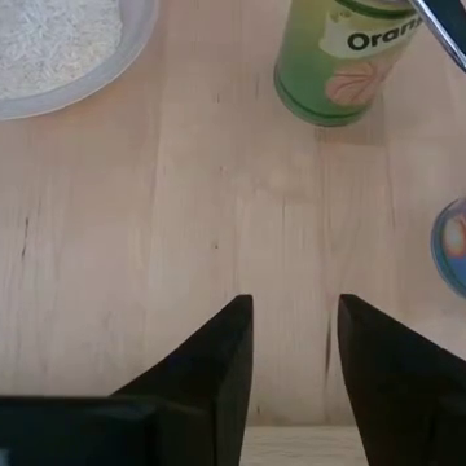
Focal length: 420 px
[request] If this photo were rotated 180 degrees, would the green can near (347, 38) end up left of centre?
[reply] yes
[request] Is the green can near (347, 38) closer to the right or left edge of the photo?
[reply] right
